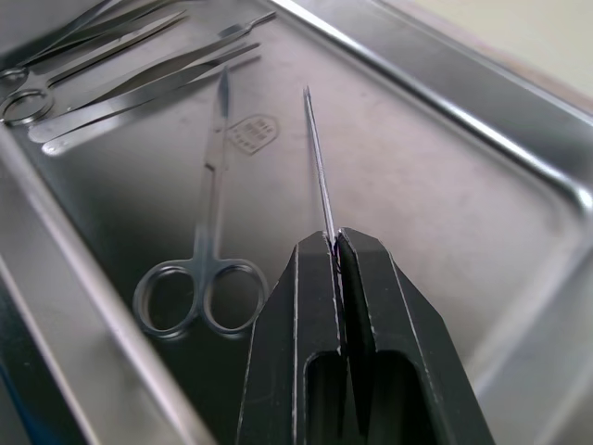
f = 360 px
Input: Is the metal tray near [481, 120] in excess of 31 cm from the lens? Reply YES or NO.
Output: NO
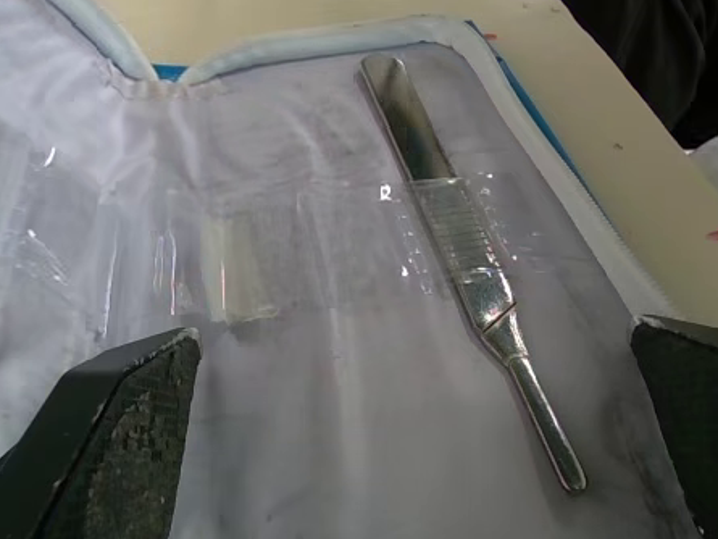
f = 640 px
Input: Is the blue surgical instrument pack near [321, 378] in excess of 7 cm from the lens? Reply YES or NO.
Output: YES
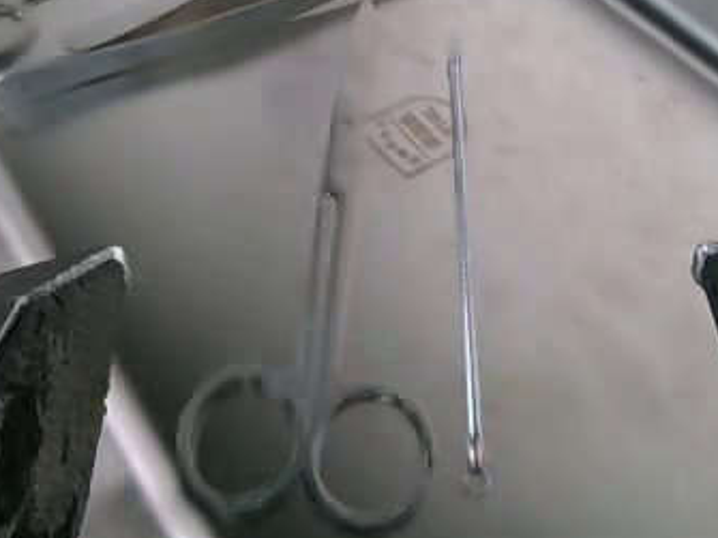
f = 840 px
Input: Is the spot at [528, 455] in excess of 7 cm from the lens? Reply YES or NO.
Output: YES
